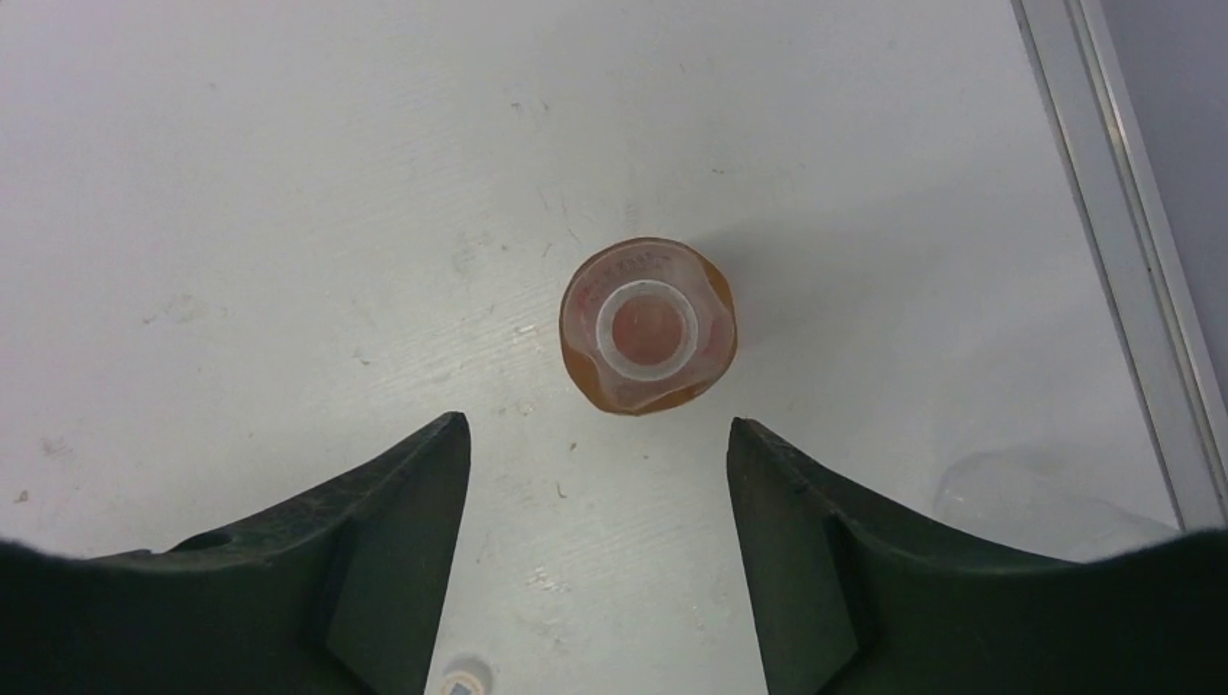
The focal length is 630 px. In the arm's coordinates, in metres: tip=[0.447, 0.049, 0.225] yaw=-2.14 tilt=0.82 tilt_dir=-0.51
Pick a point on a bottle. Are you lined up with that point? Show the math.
Bottle: pixel (646, 312)
Going straight down, the gripper lands at: (611, 389)
Offset right in the image ≈ 0.012 m
Offset up in the image ≈ 0.026 m
Image right, in the arm's axes = (cos(yaw), sin(yaw)) = (cos(-2.14), sin(-2.14)) = (-0.539, -0.842)
Image up, in the arm's axes = (-sin(yaw), cos(yaw)) = (0.842, -0.539)
Move = offset right · image right + offset up · image up = 0.012 · (-0.539, -0.842) + 0.026 · (0.842, -0.539) = (0.015, -0.024) m
Target = tip + move = (0.447, 0.049) + (0.015, -0.024) = (0.462, 0.025) m
Length of the move = √(0.015² + (-0.024)²) = 0.028 m
Lined up (within 0.02 m)? 0.028 ≥ 0.02, so no
